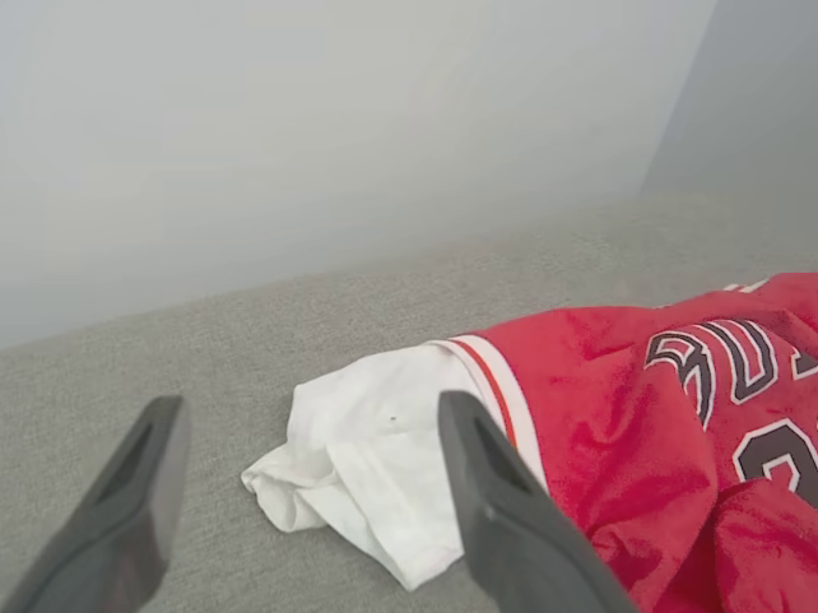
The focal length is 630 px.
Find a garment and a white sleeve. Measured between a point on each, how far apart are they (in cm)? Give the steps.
Garment: pixel (748, 427), depth ≈ 27.4 cm
White sleeve: pixel (352, 478), depth ≈ 25.2 cm
Offset across the image ≈ 17.9 cm
Depth offset = 27.4 - 25.2 = 2.2 cm
Straight-line distance = sqrt(offset across the image^2 + depth offset^2) = sqrt(17.9^2 + 2.2^2) = 18.0 cm
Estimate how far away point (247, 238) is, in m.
0.573
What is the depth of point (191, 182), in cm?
51.3
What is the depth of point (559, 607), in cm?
6.6
